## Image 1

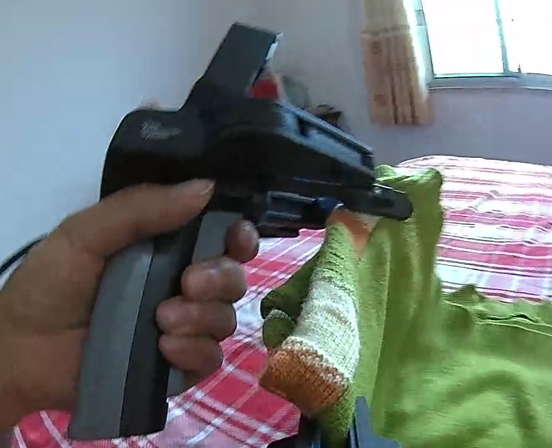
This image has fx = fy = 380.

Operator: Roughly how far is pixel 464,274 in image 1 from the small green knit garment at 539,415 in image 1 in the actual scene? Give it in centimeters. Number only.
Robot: 23.6
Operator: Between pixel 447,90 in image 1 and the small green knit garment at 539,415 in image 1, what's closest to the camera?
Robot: small green knit garment at 539,415 in image 1
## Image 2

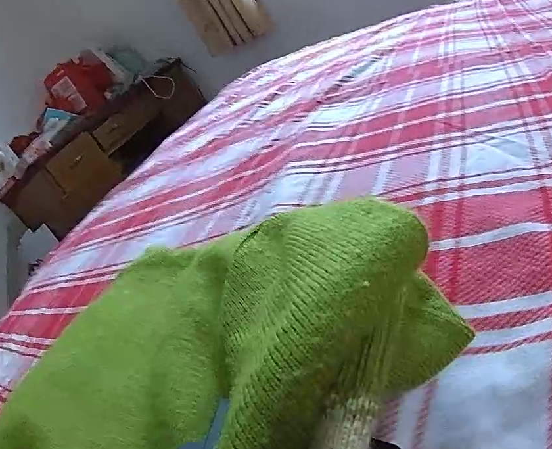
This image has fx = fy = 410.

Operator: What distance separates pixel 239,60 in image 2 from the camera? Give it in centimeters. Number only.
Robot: 204.0
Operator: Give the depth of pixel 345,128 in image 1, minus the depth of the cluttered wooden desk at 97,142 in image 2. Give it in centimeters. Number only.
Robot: 65.1
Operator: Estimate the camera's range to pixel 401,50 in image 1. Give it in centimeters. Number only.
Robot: 186.4
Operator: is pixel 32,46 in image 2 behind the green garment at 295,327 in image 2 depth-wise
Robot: yes
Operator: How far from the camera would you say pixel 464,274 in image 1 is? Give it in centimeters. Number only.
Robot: 38.5
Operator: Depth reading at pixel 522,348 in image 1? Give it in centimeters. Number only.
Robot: 23.6
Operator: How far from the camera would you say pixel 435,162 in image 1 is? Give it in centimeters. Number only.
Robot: 112.3
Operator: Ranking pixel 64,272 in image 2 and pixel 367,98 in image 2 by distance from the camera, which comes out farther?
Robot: pixel 64,272 in image 2
